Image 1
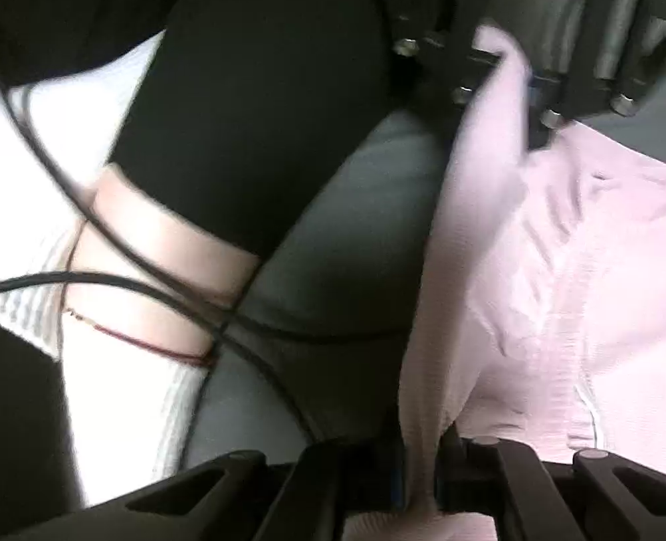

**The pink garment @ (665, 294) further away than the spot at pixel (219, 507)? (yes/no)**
yes

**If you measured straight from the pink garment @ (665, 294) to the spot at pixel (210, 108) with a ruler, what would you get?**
24.9 centimetres

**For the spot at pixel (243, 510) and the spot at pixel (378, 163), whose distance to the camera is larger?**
the spot at pixel (378, 163)

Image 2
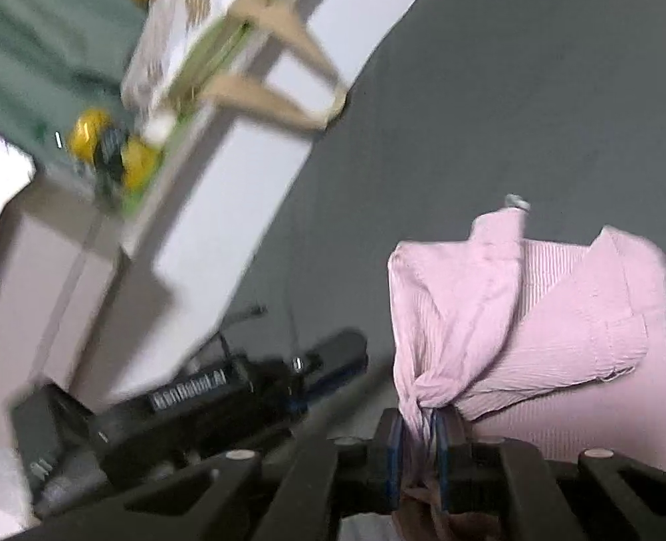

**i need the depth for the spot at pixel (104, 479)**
17.7 centimetres

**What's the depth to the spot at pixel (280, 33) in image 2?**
57.7 centimetres

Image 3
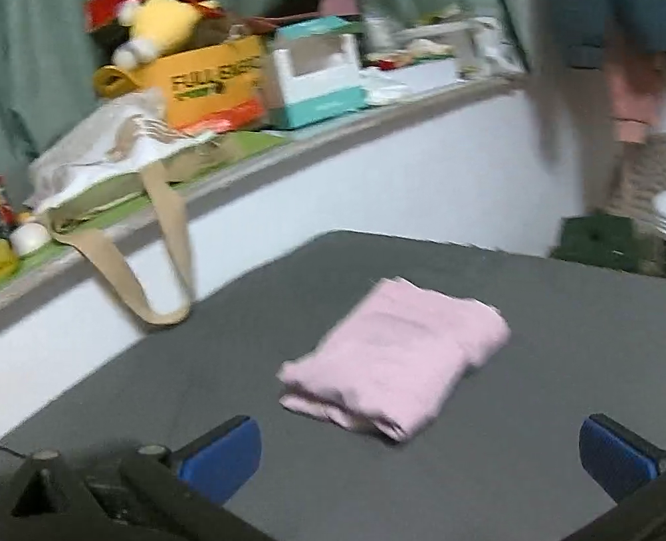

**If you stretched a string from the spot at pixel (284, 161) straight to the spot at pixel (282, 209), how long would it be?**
7.5 centimetres

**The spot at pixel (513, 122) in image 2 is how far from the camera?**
36.1 centimetres

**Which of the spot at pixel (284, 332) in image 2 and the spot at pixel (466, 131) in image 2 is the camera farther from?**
the spot at pixel (284, 332) in image 2

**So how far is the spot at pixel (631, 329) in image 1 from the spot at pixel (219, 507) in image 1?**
23.2 centimetres

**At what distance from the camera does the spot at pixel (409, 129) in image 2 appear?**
47.7 centimetres

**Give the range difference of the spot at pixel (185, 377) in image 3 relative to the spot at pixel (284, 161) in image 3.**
-25.1 centimetres

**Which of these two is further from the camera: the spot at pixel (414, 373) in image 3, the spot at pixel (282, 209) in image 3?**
the spot at pixel (282, 209) in image 3

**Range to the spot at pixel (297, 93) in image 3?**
87.5 centimetres

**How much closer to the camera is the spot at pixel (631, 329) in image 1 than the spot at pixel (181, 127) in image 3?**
75.0 centimetres

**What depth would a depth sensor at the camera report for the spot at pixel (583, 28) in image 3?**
86.2 centimetres

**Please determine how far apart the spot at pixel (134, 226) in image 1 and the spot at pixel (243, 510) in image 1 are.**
13.8 centimetres

